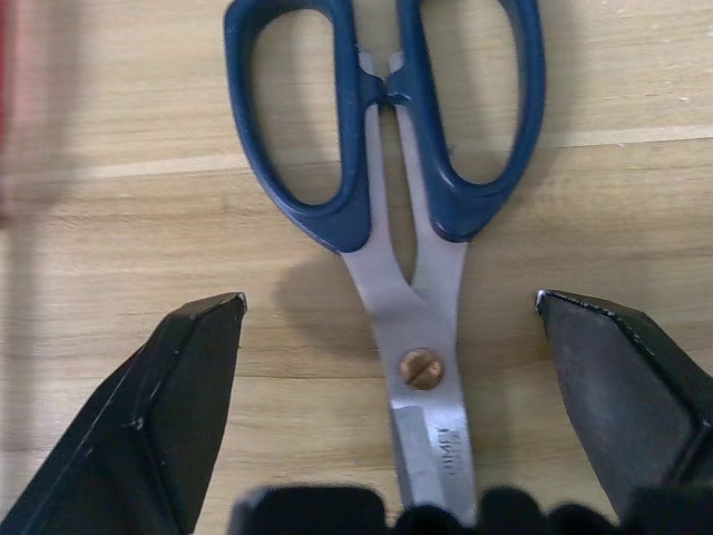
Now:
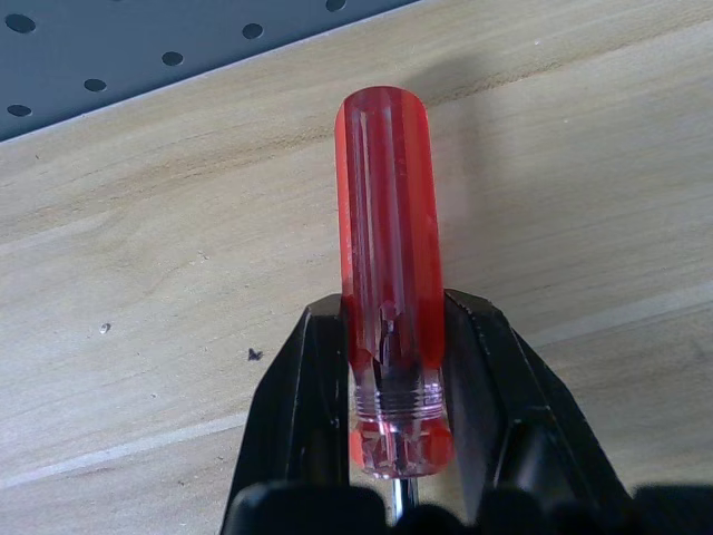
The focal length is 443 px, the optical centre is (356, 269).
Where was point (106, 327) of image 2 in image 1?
out of view
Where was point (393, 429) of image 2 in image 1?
out of view
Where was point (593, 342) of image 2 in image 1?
[152, 182]
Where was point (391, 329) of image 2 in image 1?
out of view
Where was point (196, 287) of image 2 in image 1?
out of view
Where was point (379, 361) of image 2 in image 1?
out of view
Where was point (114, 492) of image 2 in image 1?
out of view
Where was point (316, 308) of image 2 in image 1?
on the gripper
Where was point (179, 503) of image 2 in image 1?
out of view
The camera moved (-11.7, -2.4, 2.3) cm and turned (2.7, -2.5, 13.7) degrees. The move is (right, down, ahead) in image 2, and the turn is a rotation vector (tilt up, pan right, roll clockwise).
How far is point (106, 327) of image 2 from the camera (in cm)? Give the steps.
In image 1: out of view, so can't triangulate
Depth by eye ≈ 13.5 cm
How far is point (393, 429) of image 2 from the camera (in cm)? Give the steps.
In image 1: out of view, so can't triangulate
Depth by eye ≈ 9.1 cm
